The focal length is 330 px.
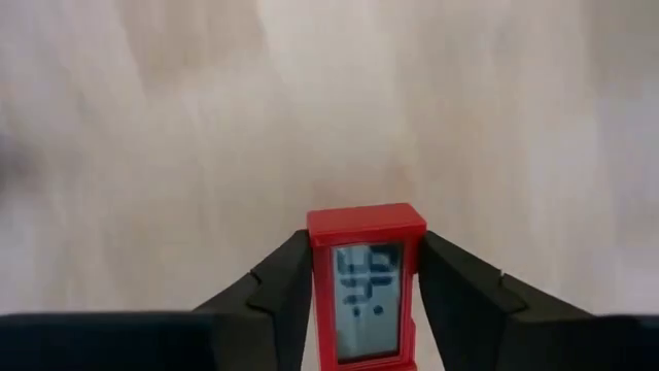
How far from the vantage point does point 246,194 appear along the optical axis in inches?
5.37

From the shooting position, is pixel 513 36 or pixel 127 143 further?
pixel 513 36

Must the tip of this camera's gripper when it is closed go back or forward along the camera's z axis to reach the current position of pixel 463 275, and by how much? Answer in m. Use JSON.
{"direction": "back", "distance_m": 0.036}

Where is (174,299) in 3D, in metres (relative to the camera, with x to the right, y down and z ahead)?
(-0.065, 0.046, 0.136)

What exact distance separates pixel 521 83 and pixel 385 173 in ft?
0.248

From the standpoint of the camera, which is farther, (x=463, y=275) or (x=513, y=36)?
(x=513, y=36)

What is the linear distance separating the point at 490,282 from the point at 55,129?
0.497 feet

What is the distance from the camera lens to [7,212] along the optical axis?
0.121 metres

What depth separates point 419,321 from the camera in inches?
6.14

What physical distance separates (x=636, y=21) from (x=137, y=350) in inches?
8.91

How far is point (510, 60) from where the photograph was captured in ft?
0.488

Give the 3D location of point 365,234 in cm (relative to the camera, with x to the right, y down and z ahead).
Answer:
(0.9, 1.4, 9.5)

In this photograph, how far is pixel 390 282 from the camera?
10.1 cm

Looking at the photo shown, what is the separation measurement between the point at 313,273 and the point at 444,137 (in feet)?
0.291

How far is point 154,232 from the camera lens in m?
0.132

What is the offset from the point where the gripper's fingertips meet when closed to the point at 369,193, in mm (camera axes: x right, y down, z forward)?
(6, -16, 36)

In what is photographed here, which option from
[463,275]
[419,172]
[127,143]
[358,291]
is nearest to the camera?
[463,275]

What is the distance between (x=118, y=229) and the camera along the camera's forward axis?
0.130m

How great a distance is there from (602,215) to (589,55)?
0.079 m

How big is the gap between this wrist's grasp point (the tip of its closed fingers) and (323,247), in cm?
1.9

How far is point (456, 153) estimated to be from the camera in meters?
0.149

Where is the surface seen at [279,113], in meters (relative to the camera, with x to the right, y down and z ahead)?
(-0.021, -0.029, 0.135)

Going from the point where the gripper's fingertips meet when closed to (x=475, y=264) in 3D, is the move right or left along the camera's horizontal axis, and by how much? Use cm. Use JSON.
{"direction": "right", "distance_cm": 2.4}

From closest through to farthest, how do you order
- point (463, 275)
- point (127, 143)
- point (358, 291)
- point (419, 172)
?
1. point (463, 275)
2. point (358, 291)
3. point (127, 143)
4. point (419, 172)

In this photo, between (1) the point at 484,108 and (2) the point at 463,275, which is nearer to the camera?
(2) the point at 463,275

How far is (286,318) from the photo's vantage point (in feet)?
0.222

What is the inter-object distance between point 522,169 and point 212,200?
0.459ft
